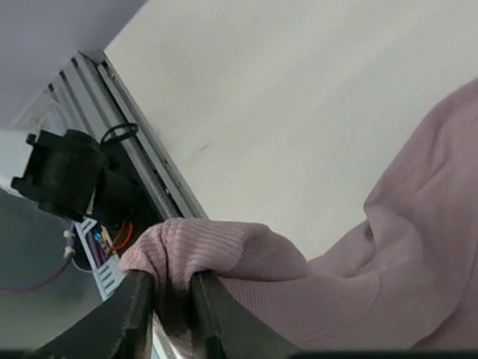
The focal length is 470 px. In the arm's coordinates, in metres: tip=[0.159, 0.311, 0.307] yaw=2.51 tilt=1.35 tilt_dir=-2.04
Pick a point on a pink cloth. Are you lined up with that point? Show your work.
Pink cloth: at (447, 267)
Where the gripper would land if lowered straight down: (171, 268)
Offset right in the image ~ 0.054 m
Offset up in the image ~ 0.055 m
Image right, in the arm's axes = (cos(yaw), sin(yaw)) = (cos(2.51), sin(2.51)) = (-0.807, 0.590)
Image up, in the arm's axes = (-sin(yaw), cos(yaw)) = (-0.590, -0.807)
Move = offset right * image right + offset up * image up = 0.054 * (-0.807, 0.590) + 0.055 * (-0.590, -0.807) = (-0.076, -0.013) m
New position = tip + move = (0.159, 0.311) + (-0.076, -0.013) = (0.083, 0.298) m
Distance to move = sqrt((-0.076)**2 + (-0.013)**2) = 0.077 m
Lined up (within 0.02 m)? 0.077 >= 0.02, so no
